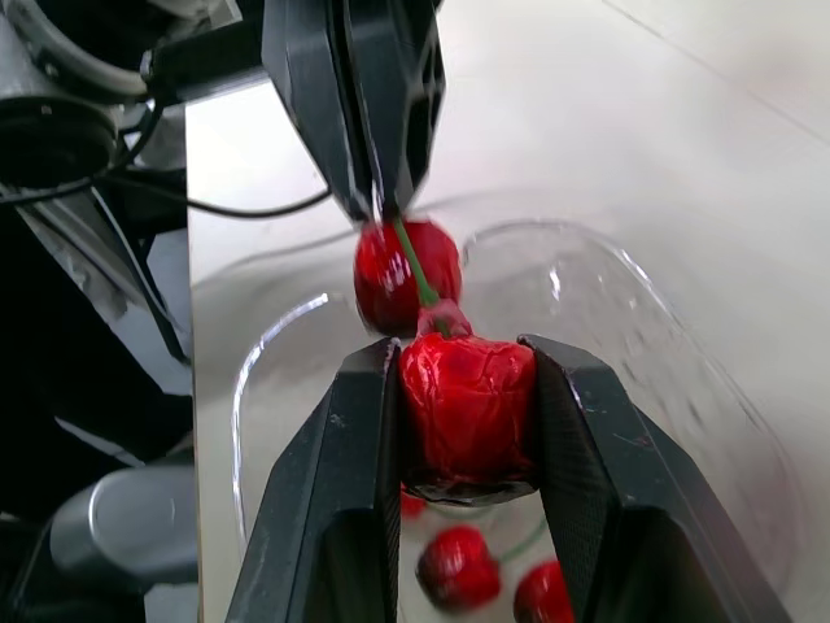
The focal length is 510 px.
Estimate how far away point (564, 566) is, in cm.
7.1
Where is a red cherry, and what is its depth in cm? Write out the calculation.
Pixel: (457, 570)
Edge pixels: (425, 589), (489, 553)
Apparent size = √((489 − 425)² + (589 − 553)²) = 73 px
Actual size ≈ 2.8 cm
Distance = focal length × actual size / apparent size = 510 × 2.8 / 73 = 19.6 cm
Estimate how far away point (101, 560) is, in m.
0.335
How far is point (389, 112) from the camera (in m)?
0.089
